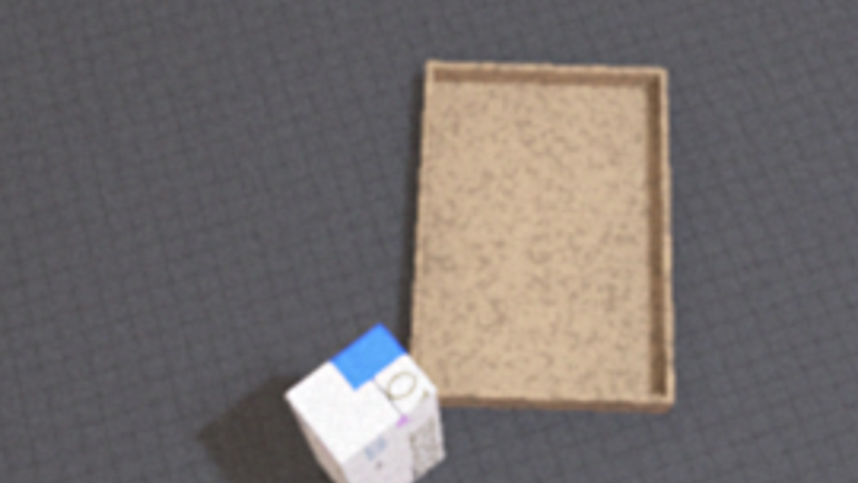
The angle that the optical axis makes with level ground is 66 deg.
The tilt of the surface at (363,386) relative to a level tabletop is 0 deg.
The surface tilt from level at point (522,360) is 0 deg.
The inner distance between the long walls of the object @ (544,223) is 12.1 cm.
